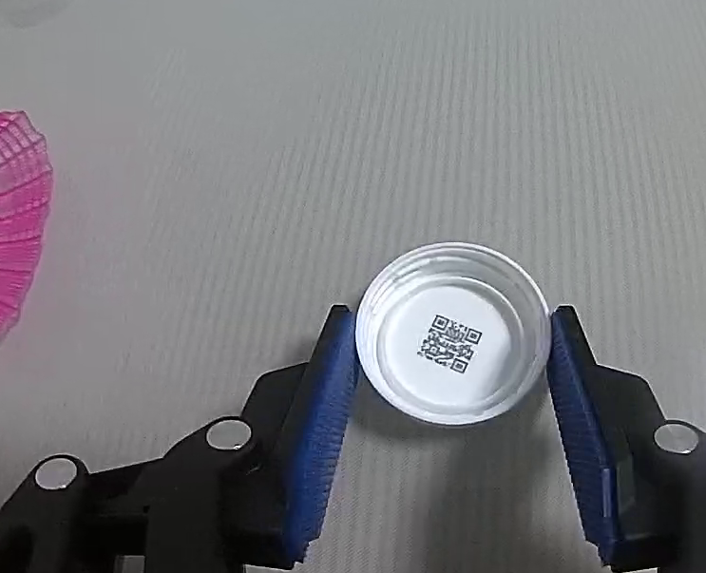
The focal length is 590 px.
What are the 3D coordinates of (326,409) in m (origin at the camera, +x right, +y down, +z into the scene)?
(-0.005, 0.021, 0.099)

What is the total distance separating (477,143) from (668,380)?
0.08 meters

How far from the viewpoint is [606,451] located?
0.08 meters

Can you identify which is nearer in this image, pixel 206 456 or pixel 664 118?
pixel 206 456

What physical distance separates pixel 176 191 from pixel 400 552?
11.3cm

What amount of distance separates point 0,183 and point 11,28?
0.13 m

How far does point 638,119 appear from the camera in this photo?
0.485 feet

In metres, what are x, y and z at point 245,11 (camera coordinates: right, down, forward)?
(-0.042, -0.098, 0.194)

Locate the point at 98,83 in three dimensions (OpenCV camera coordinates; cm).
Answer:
(-9.7, -7.0, 19.2)

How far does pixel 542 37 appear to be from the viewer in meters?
0.17

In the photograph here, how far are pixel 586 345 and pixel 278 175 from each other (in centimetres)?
9.5

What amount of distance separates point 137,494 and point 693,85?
178 millimetres

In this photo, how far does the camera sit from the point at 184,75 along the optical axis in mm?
185

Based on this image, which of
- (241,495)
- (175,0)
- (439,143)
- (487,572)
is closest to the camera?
(241,495)

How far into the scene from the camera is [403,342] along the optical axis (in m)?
0.13

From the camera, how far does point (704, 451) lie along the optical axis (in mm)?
71

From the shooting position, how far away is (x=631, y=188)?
0.457ft

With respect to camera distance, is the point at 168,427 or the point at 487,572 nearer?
the point at 487,572

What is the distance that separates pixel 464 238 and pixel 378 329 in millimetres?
33

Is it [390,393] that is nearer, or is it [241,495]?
[241,495]

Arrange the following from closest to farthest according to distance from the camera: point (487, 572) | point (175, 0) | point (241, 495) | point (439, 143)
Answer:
1. point (241, 495)
2. point (487, 572)
3. point (439, 143)
4. point (175, 0)

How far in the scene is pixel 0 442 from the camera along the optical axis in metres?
0.14

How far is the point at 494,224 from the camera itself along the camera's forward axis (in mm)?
142
